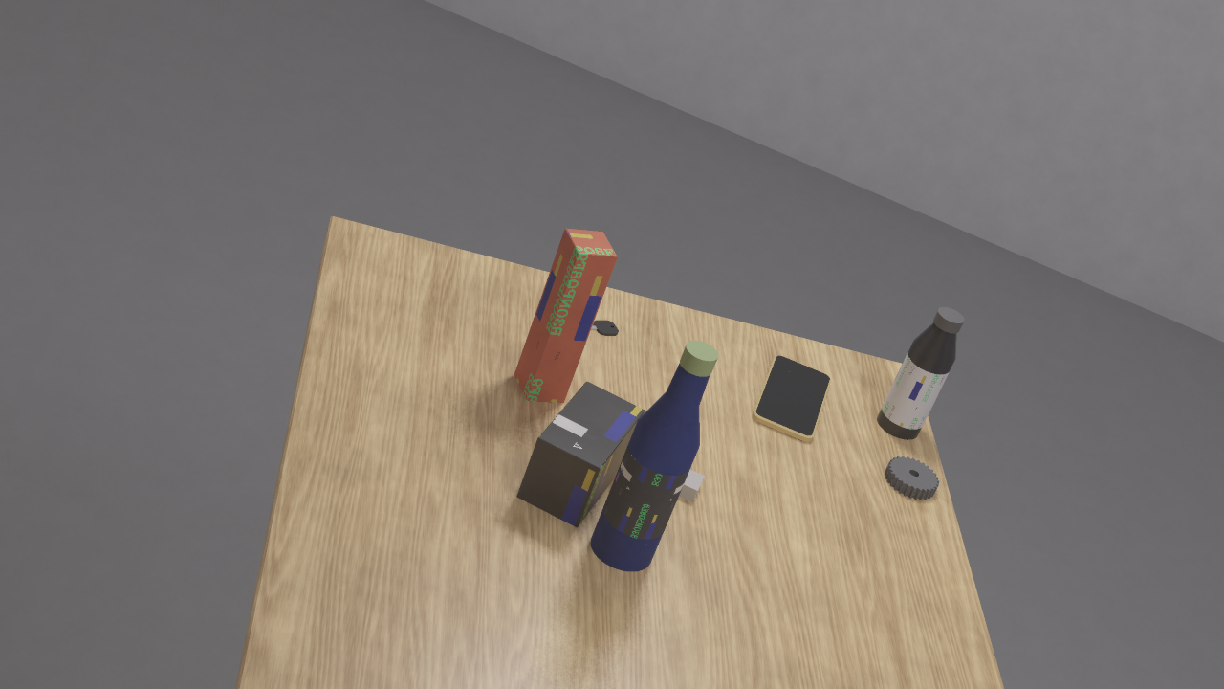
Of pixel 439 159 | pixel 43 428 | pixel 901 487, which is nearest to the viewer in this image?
pixel 901 487

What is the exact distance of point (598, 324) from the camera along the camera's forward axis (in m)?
2.111

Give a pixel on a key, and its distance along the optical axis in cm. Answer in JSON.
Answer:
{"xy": [605, 327], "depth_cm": 211.1}

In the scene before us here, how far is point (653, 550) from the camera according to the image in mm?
1778

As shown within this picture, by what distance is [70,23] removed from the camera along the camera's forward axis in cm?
414.9

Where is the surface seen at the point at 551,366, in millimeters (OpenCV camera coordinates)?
(-61, 22, 1935)

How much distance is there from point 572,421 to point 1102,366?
9.025 feet

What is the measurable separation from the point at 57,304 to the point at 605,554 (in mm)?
1820

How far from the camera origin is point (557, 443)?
178.0 cm

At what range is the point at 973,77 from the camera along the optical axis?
4512 millimetres

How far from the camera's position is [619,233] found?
13.572 feet

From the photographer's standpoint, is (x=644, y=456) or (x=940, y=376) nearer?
(x=644, y=456)

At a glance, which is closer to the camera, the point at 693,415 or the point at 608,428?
the point at 693,415

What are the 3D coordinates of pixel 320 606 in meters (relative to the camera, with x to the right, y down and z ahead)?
(-0.242, 0.217, 1.611)

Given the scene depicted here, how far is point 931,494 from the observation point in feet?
6.666

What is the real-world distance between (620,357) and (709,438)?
0.145 m

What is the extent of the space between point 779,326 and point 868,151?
0.820 metres

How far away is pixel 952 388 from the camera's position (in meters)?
4.033
